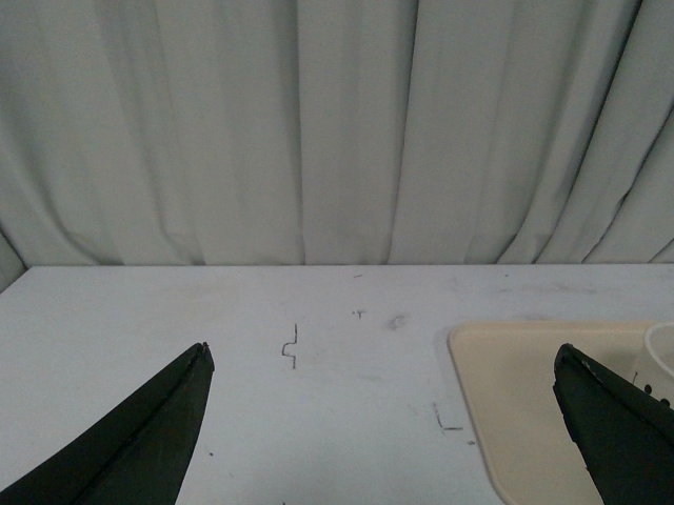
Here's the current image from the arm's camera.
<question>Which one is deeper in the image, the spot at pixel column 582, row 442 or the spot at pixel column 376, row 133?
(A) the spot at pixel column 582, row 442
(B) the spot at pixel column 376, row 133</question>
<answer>B</answer>
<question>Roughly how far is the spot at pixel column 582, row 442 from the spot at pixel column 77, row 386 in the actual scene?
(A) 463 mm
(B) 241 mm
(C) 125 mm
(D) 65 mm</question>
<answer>A</answer>
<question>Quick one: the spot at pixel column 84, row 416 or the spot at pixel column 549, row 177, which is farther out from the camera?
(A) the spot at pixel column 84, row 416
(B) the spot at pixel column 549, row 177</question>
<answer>B</answer>
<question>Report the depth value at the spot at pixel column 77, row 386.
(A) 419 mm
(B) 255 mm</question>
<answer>A</answer>
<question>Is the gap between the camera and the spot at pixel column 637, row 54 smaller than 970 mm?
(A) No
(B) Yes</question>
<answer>B</answer>
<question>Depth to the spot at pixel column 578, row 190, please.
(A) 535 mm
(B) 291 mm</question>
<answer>A</answer>
